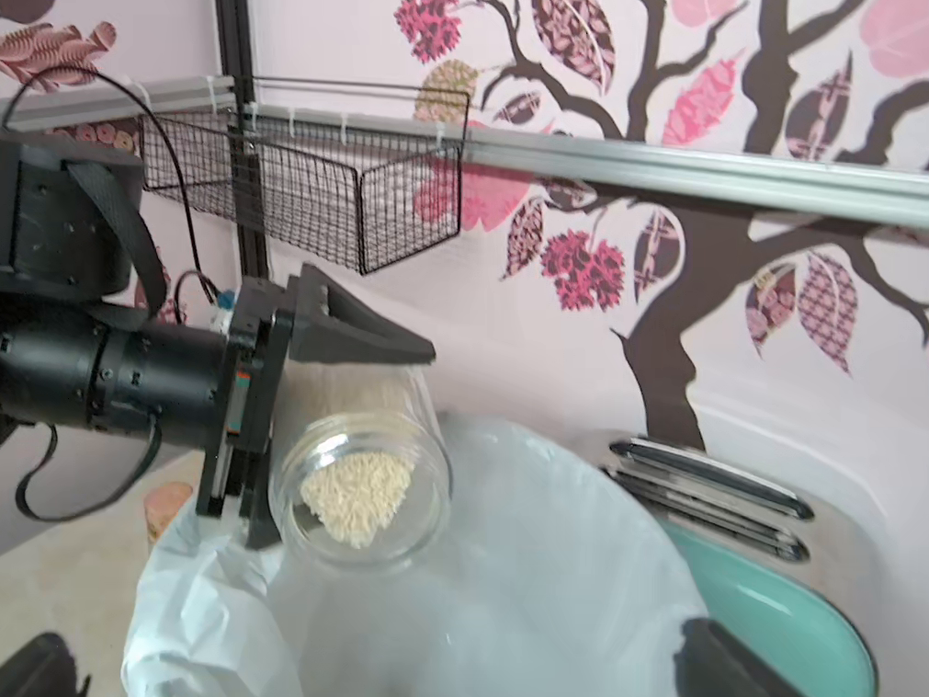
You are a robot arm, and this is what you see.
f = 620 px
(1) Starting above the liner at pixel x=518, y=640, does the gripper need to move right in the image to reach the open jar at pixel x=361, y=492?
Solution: no
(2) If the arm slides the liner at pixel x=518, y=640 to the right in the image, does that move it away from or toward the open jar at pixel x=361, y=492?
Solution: away from
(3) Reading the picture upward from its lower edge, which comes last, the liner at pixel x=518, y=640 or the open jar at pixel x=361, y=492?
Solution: the open jar
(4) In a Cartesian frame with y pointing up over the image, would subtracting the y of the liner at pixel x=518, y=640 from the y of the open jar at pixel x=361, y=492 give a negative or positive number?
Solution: positive
